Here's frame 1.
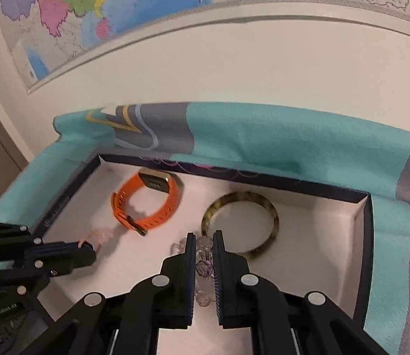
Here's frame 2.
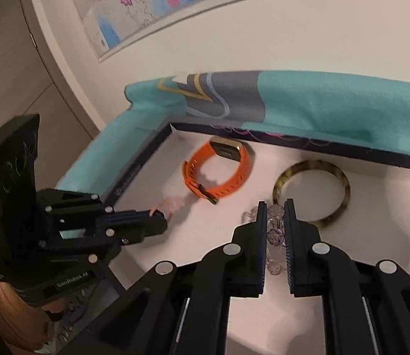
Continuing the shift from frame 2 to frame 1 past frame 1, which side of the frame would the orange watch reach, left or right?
Left
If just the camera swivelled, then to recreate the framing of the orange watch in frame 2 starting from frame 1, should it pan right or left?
Left
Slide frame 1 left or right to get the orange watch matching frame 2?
Right
